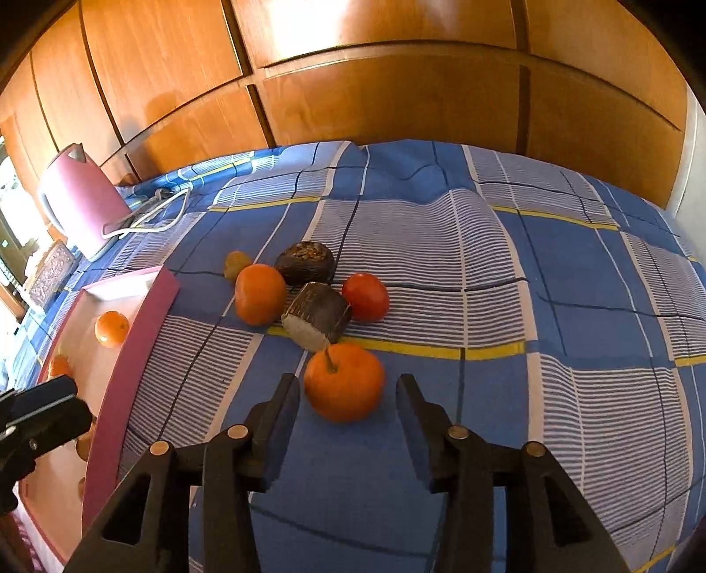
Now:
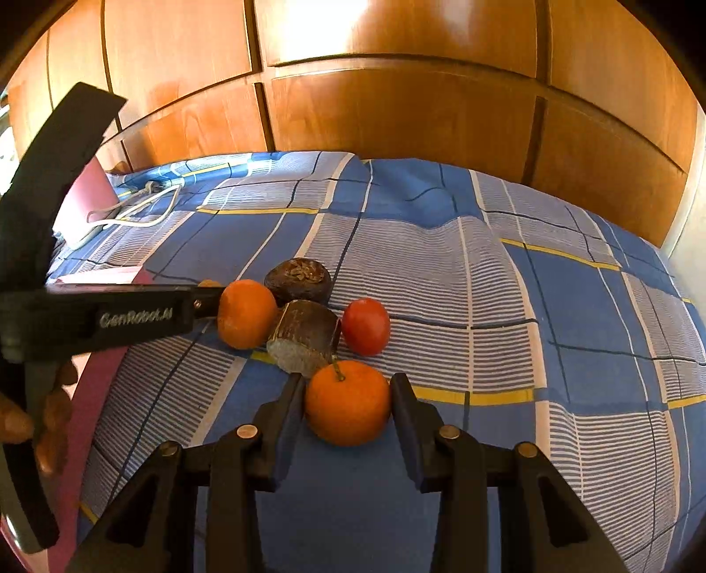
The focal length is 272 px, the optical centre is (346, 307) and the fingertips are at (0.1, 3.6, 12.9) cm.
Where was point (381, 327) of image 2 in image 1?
[379, 297]
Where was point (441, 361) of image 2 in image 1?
[437, 321]
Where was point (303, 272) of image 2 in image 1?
[308, 253]
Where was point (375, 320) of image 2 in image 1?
[374, 291]
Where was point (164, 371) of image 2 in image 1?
[191, 353]
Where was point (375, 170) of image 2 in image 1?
[371, 154]
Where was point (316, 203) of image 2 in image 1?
[318, 191]
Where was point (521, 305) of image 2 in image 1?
[511, 266]
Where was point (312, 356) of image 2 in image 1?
[317, 333]
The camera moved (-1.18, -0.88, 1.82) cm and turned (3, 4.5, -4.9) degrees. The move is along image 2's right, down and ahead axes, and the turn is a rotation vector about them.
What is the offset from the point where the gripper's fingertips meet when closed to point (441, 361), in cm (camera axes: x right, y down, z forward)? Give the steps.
Same point in image 1: (437, 321)
Lens distortion: small
Corrected for the turn = (437, 321) rotated by (-3, -4.5, 4.9) degrees = (412, 342)
Disparity in x = 412 − 441 = -29 px
Pixels from centre = 412 − 346 = 66 px
Depth = (focal length × move right − pixels from centre × move ahead) ÷ disparity = (272 × (-1.18) − 66 × 1.82) ÷ (-29) = (-320.96 − 120.12) ÷ (-29) = -441.08 ÷ (-29) = 15.2 cm
Right of the camera ≈ 5.6 cm
Down from the camera ≈ 3.2 cm
From the fingertips = (right, down, depth) − fingertips = (5.6, 3.2, 15.2) − (0.1, 3.6, 12.9) = (5.5, -0.4, 2.3) cm
Between the fingers? no
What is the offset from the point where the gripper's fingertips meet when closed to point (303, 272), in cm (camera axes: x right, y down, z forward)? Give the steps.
Same point in image 1: (308, 253)
Lens distortion: too large to triangulate
Depth ≈ 16.5 cm
Right of the camera = (x − centre x) × depth ÷ focal length = (303 − 346) × 16.5 ÷ 272 = -2.6 cm
Down from the camera = (y − centre y) × depth ÷ focal length = (272 − 307) × 16.5 ÷ 272 = -2.1 cm
From the fingertips = (right, down, depth) − fingertips = (-2.6, -2.1, 16.5) − (0.1, 3.6, 12.9) = (-2.7, -5.7, 3.6) cm
Between the fingers? no
